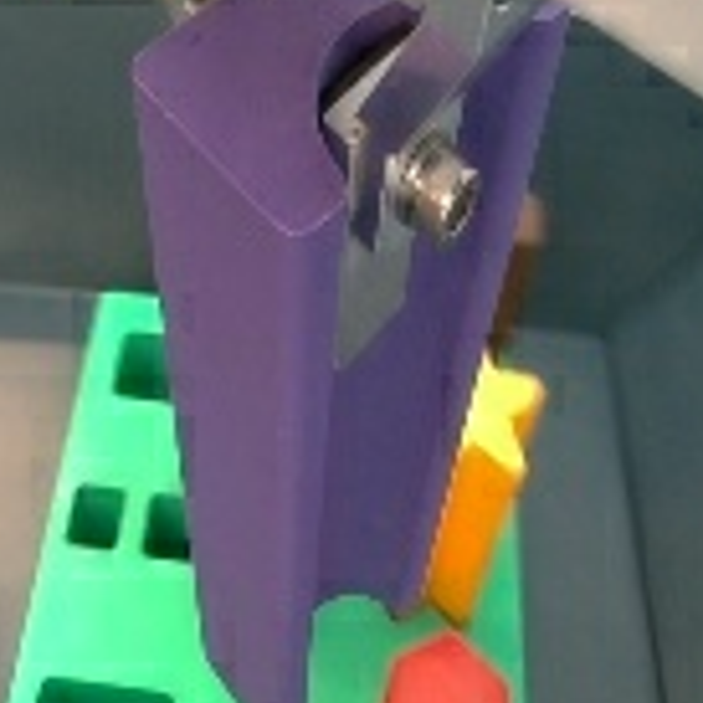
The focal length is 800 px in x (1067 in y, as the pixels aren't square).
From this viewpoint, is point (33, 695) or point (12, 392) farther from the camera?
point (12, 392)

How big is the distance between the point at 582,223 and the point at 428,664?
249mm

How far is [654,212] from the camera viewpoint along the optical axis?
1.577ft

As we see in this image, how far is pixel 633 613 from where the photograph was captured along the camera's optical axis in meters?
0.441

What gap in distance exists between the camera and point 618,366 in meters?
0.512

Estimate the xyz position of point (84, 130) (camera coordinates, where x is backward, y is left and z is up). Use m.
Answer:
(-0.463, 0.157, 0.098)

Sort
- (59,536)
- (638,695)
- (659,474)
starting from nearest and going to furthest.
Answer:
(59,536) → (638,695) → (659,474)

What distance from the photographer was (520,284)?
0.371 metres

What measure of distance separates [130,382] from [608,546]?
279mm

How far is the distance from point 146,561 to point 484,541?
0.160 meters

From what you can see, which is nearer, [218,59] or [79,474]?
[218,59]

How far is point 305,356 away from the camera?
12.3 centimetres

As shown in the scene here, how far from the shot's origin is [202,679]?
0.349 meters

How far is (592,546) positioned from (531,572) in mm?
39

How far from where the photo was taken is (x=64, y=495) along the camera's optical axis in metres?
0.387

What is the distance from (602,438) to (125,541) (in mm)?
284

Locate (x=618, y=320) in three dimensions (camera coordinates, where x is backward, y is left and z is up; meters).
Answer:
(-0.523, -0.165, 0.014)

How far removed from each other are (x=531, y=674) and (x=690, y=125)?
23.4cm

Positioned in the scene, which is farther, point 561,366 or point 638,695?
point 561,366

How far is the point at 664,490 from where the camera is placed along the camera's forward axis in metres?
0.457

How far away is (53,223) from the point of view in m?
0.491

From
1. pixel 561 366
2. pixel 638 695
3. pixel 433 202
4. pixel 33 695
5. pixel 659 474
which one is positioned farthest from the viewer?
pixel 561 366

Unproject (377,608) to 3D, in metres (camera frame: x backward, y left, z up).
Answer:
(-0.375, -0.012, -0.091)
